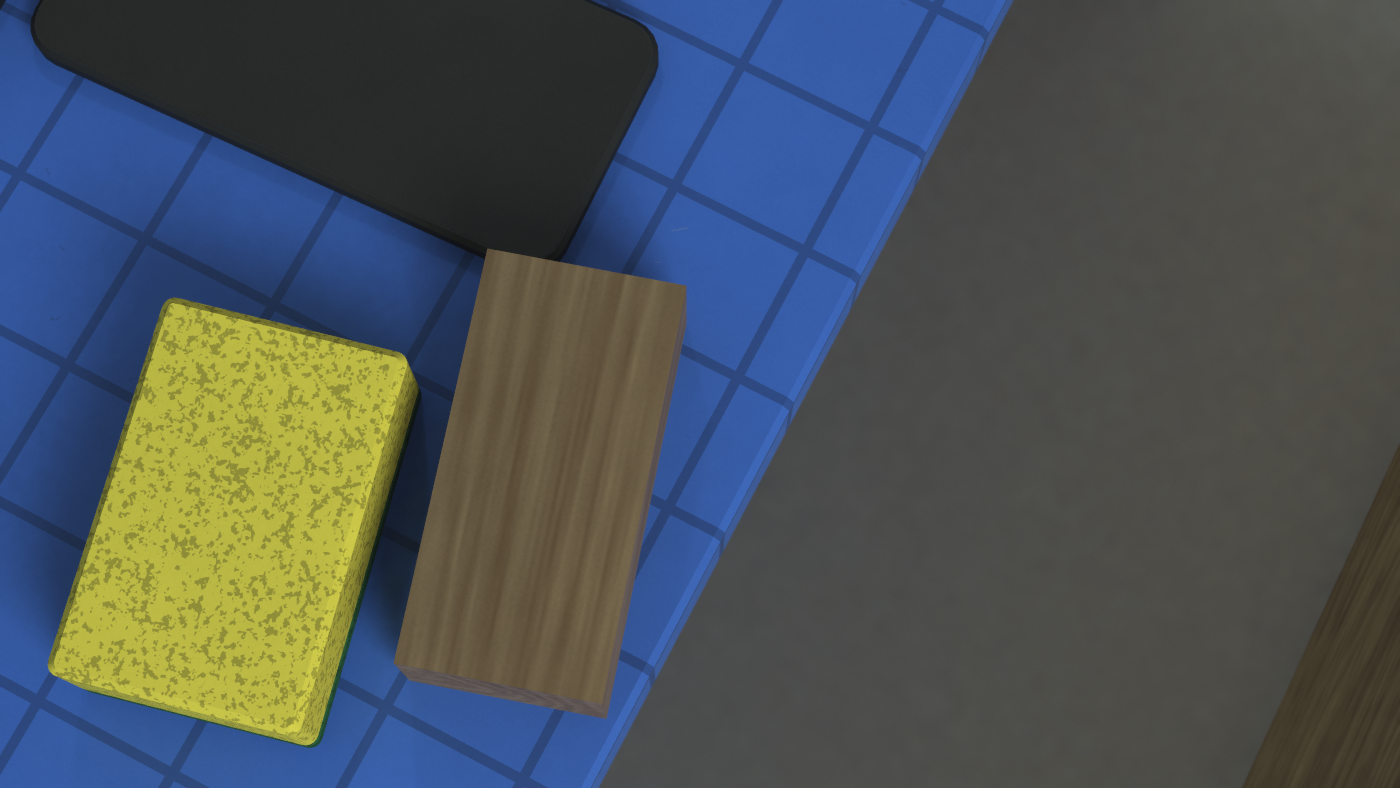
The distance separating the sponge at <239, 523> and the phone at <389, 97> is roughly 12.7 cm.
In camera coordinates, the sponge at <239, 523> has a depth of 55.4 cm.
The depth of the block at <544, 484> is 55.8 cm.
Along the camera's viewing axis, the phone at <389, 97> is 60.9 cm out.
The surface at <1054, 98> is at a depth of 159.0 cm.
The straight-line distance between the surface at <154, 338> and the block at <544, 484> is 10.4 cm.
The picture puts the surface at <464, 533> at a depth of 55.5 cm.
